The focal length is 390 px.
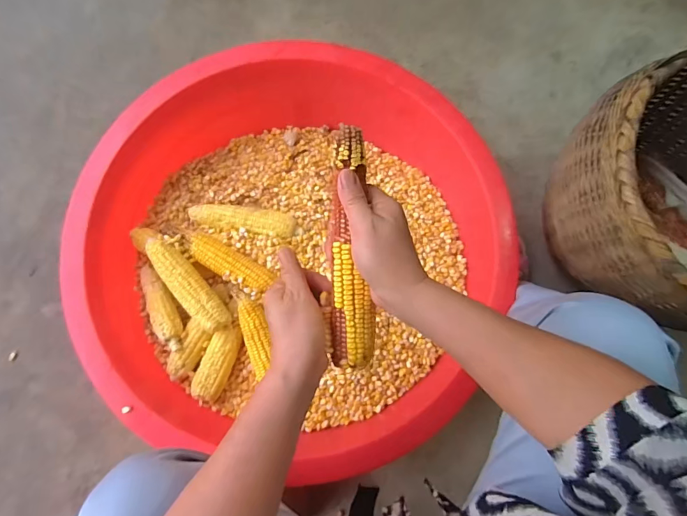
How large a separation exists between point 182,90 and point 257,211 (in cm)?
24.3

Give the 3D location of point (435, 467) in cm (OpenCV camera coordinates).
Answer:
(17.3, 39.1, 72.0)

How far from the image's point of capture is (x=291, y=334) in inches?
13.10

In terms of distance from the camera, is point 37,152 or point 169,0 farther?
point 169,0

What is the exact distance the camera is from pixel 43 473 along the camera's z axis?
0.697 m

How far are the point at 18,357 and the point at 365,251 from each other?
2.538 feet

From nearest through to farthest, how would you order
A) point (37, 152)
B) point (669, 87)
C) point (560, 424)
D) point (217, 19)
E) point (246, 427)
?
point (560, 424) → point (246, 427) → point (669, 87) → point (37, 152) → point (217, 19)

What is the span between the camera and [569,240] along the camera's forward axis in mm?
609

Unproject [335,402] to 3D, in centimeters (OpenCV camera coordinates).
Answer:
(-1.3, 23.7, 63.2)

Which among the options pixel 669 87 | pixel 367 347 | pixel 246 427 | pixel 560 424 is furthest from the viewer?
pixel 669 87

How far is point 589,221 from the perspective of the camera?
0.561 metres

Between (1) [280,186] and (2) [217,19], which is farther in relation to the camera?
(2) [217,19]

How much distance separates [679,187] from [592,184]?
0.315 metres

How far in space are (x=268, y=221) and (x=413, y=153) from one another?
31.5 cm

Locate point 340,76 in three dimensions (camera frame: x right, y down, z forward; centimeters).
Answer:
(-0.6, -32.9, 69.9)

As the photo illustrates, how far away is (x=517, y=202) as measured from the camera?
34.63 inches

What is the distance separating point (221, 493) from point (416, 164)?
0.645 meters

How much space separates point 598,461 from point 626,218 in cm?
37.5

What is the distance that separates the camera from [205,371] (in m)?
0.620

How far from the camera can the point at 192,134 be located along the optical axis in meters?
0.738

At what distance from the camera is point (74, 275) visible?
0.582 metres

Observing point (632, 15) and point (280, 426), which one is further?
point (632, 15)

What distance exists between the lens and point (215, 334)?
0.643 meters
